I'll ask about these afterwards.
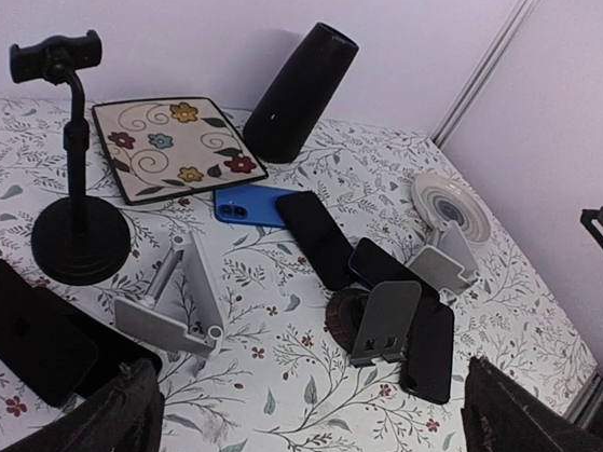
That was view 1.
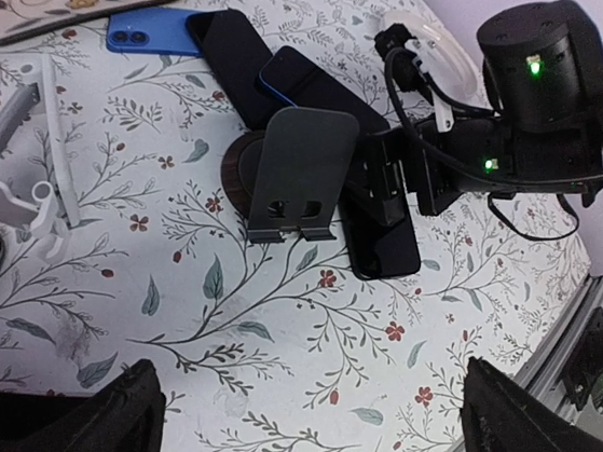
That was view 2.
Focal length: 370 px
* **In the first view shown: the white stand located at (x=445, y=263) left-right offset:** right: 18.1 cm
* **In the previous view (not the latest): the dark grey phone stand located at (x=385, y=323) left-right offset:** right: 7.8 cm
